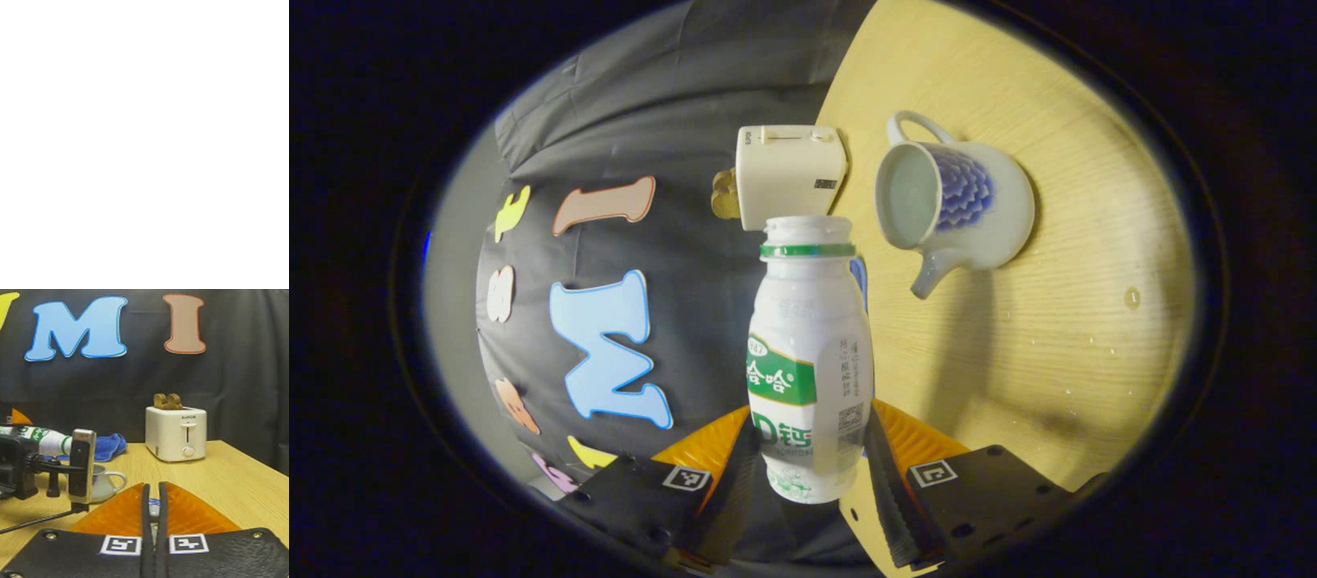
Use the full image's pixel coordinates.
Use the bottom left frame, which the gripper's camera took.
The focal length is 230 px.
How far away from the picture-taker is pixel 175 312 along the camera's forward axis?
0.69 m

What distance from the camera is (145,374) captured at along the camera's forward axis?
721 millimetres

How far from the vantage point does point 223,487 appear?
0.38m

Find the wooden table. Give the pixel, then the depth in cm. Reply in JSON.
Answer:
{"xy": [265, 496], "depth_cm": 32.1}

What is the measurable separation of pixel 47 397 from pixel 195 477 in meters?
0.57

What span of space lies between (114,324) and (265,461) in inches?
29.02

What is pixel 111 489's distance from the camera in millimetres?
355

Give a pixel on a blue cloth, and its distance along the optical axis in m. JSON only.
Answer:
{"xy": [108, 446], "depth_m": 0.620}

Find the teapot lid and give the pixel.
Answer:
[152, 506]

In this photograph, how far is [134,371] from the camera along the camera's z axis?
71.5 centimetres

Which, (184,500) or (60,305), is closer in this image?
(184,500)

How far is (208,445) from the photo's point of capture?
0.71 meters

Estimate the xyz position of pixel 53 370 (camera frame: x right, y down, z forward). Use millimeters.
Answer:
(-316, -237, 696)

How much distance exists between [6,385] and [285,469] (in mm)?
1011

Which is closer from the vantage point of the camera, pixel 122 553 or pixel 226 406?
pixel 122 553

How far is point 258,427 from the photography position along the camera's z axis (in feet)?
2.21

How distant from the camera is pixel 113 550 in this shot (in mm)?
70

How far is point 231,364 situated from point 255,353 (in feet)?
0.33

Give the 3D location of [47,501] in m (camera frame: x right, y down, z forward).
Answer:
(-0.156, 0.133, 0.329)

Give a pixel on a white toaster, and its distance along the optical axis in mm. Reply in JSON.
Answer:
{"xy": [175, 432], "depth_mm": 530}

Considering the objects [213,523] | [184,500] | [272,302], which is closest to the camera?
[213,523]
